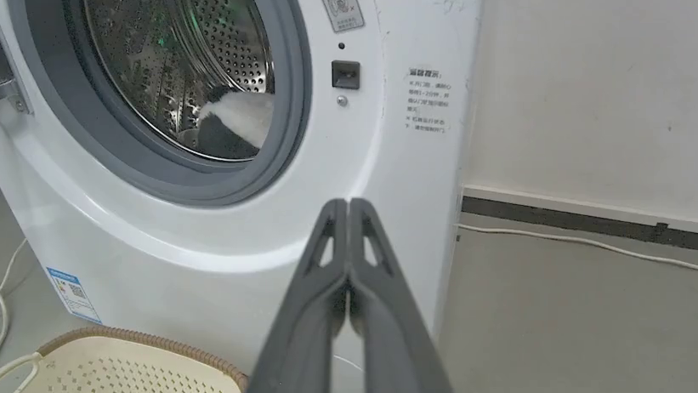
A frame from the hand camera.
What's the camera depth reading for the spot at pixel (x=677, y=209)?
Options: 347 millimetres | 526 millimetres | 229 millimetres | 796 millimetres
796 millimetres
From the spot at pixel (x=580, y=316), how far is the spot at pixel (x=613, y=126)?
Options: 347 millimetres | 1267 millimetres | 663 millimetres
347 millimetres
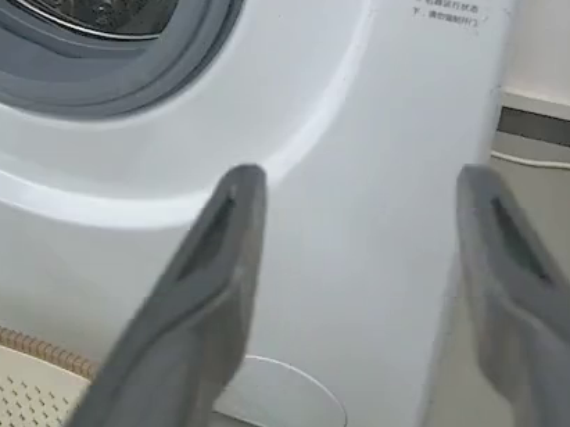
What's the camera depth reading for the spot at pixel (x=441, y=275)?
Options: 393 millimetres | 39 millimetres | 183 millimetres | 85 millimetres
393 millimetres
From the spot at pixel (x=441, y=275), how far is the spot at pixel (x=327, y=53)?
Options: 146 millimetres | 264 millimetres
146 millimetres
